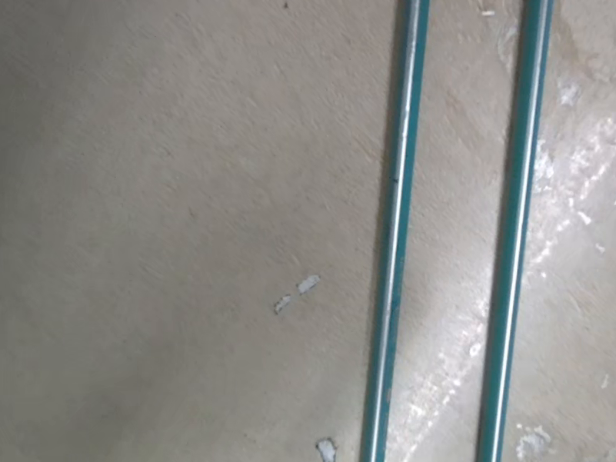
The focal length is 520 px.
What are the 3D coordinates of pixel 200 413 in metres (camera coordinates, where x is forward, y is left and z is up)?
(0.158, 0.028, -0.049)

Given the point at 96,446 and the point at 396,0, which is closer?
the point at 396,0

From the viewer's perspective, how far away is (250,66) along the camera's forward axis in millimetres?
143

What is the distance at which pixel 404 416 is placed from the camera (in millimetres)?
155

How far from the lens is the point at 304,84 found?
143mm

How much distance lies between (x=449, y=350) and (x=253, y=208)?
0.224 feet

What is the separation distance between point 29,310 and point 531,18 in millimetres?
152

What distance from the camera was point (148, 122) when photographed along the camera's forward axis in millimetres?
148

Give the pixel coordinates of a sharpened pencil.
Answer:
(391, 251)

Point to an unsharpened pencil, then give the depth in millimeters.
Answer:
(517, 213), 141 millimeters

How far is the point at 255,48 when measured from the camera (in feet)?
0.467

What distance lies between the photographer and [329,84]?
142 mm

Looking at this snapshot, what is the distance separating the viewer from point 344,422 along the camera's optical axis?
156 millimetres

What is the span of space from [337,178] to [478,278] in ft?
0.161

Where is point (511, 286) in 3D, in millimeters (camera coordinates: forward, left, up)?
(145, -61, -15)

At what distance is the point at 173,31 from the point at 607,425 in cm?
16.8

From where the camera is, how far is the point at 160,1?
143mm

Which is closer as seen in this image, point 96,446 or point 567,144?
point 567,144
